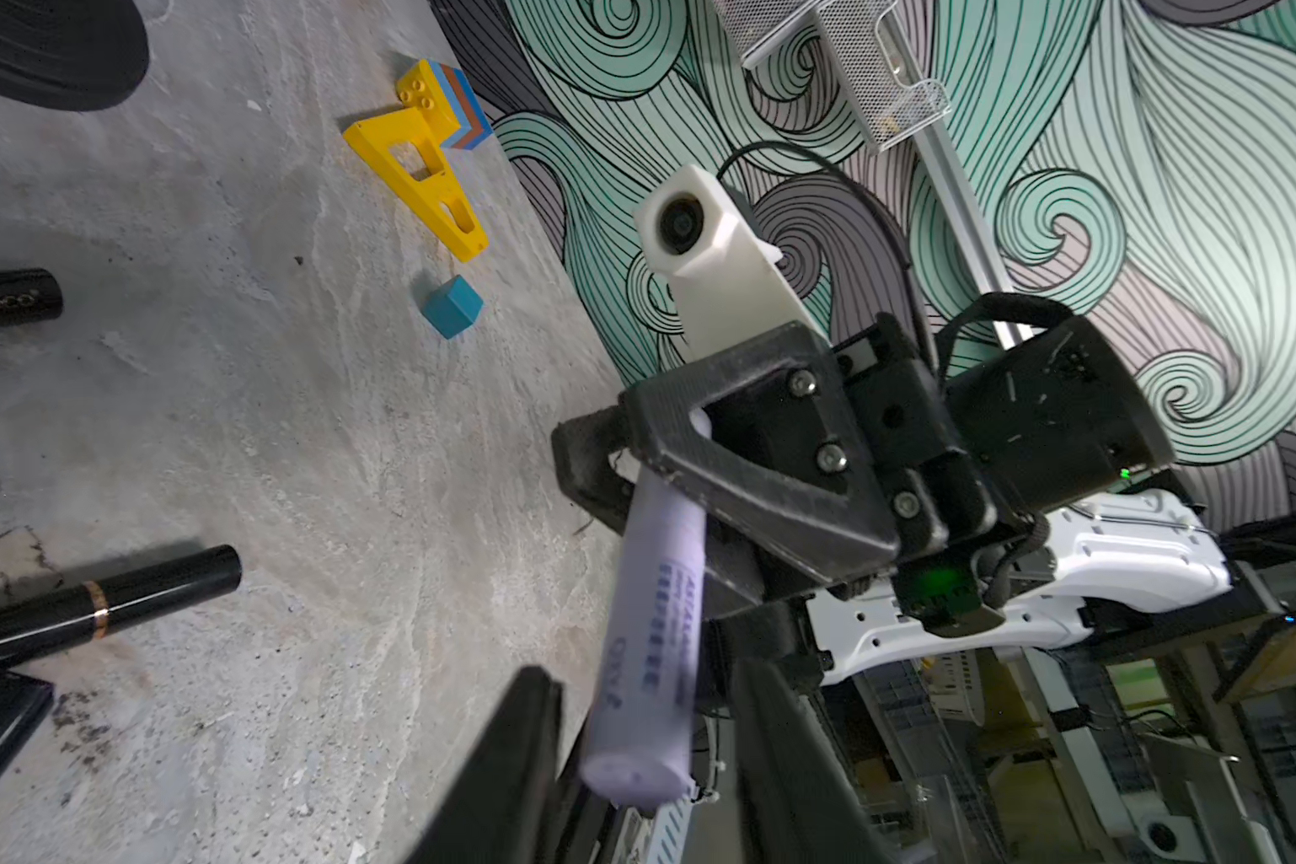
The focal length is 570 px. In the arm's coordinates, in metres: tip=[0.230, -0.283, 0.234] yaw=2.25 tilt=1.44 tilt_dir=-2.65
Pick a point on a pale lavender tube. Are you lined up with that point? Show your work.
Pale lavender tube: pixel (656, 607)
Going straight down, the gripper lands at: (644, 691)
Gap right in the image ≈ -0.007 m, after correcting for the viewing angle (in raw pixels, the point is right of the landing spot)
Gap up in the image ≈ 0.009 m
Image right, in the arm's axes = (cos(yaw), sin(yaw)) = (cos(2.25), sin(2.25)) = (-0.628, 0.778)
Image up, in the arm's axes = (-sin(yaw), cos(yaw)) = (-0.778, -0.628)
Move = gap right · image right + gap up · image up = -0.007 · (-0.628, 0.778) + 0.009 · (-0.778, -0.628) = (-0.003, -0.011) m
Goal = tip + move = (0.230, -0.283) + (-0.003, -0.011) = (0.227, -0.294) m
Length of the move = √((-0.003)² + (-0.011)²) = 0.011 m
Lined up (within 0.02 m)? 0.011 < 0.02, so yes
